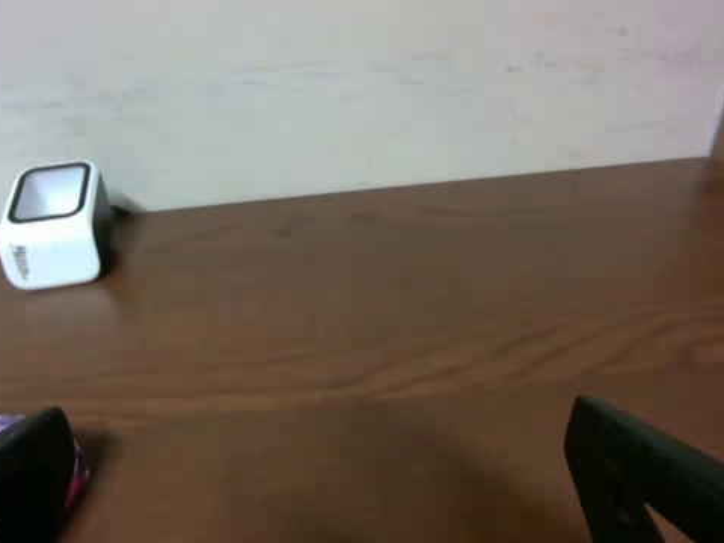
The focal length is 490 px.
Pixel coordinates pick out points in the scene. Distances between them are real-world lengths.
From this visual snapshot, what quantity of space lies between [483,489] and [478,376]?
0.283 feet

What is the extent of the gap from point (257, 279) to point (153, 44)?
0.274m

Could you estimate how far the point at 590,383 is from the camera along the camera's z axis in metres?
0.336

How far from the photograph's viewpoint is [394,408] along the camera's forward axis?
318 mm

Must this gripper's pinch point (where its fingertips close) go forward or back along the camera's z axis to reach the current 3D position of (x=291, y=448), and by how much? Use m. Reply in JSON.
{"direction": "forward", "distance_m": 0.197}

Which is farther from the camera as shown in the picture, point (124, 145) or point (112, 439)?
point (124, 145)

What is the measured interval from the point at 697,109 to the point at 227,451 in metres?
0.667

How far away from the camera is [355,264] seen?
1.536 feet

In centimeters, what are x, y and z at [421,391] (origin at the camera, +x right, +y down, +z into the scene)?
(3.8, 8.0, 33.1)

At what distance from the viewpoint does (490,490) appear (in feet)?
0.883

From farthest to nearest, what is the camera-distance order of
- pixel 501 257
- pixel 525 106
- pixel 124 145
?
pixel 525 106 → pixel 124 145 → pixel 501 257

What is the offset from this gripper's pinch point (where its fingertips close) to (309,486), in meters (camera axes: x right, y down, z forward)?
(-0.019, 0.085, 0.175)

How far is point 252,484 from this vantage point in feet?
0.886

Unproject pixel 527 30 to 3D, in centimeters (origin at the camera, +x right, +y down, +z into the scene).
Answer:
(17.7, -26.1, 54.7)

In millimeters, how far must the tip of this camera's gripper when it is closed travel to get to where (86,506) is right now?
237

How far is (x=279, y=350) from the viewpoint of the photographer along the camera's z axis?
1.200ft

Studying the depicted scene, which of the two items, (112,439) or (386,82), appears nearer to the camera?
(112,439)

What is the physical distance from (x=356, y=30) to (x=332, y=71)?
47 mm

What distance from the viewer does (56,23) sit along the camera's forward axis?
460 mm

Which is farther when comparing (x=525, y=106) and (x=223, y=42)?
(x=525, y=106)

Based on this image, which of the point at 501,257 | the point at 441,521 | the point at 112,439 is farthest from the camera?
the point at 501,257

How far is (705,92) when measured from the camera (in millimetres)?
620

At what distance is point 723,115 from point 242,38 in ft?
1.910

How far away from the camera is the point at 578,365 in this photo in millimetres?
350

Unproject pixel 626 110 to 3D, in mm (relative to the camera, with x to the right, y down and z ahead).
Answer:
(314, -192, 616)

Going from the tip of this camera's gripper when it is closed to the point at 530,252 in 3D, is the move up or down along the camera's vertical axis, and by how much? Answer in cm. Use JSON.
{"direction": "up", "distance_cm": 5.2}

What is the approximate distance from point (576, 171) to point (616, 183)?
2.06 inches
